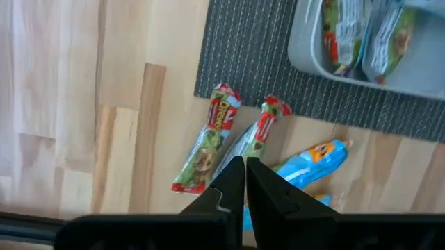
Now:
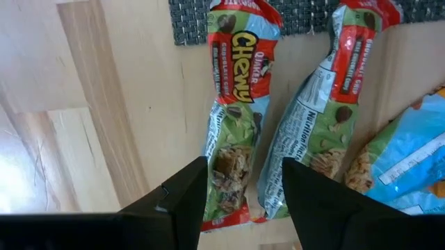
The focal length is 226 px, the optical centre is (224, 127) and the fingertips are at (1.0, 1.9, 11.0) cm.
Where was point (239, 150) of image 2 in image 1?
[209, 151]
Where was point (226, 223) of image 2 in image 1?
[193, 191]
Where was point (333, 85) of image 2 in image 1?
[256, 133]
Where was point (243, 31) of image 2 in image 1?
[225, 101]
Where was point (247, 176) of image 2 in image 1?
[210, 164]
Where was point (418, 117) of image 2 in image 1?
[296, 159]
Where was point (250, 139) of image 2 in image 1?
[216, 147]
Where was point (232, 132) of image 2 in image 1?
[209, 142]
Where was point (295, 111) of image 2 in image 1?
[240, 140]
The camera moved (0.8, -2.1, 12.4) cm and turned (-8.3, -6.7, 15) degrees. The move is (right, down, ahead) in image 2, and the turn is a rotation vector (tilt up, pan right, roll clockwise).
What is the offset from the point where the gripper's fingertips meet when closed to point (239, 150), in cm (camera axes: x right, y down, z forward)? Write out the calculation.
Match in image 1: (209, 151)
Lens distortion: small
Corrected for the turn = (209, 151) rotated by (8.3, 6.7, -15) degrees = (238, 118)
Parallax in y = 118 - 150 = -32 px
Pixels from centre = 118 - 127 = -9 px
Depth = (focal length * move down - pixels from centre * move ahead) / parallax = (226 * (-2.1) - (-9) * 12.4) / (-32) = (-474.6 - (-111.6)) / (-32) = -363 / (-32) = 11.3 cm
Right of the camera = (x - centre x) * depth / focal length = (239 - 224) * 11.3 / 226 = 0.8 cm
Down from the camera = (y - centre y) * depth / focal length = (150 - 127) * 11.3 / 226 = 1.2 cm
From the fingertips = (right, down, depth) - fingertips = (0.8, 1.2, 11.3) - (1.0, 1.9, 11.0) = (-0.2, -0.7, 0.3) cm
Between the fingers? maybe
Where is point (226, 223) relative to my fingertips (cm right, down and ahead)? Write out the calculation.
Match in image 1: (193, 191)
Lens distortion: small
Corrected for the turn = (193, 191) rotated by (8.3, 6.7, -15) degrees = (233, 159)
Parallax in y = 159 - 223 = -64 px
Pixels from centre = 159 - 127 = 32 px
Depth = (focal length * move down - pixels from centre * move ahead) / parallax = (226 * (-2.1) - 32 * 12.4) / (-64) = (-474.6 - 396.8) / (-64) = -871.4 / (-64) = 13.6 cm
Right of the camera = (x - centre x) * depth / focal length = (226 - 224) * 13.6 / 226 = 0.1 cm
Down from the camera = (y - centre y) * depth / focal length = (223 - 127) * 13.6 / 226 = 5.8 cm
From the fingertips = (right, down, depth) - fingertips = (0.1, 5.8, 13.6) - (1.0, 1.9, 11.0) = (-0.9, 3.9, 2.6) cm
Between the fingers? no
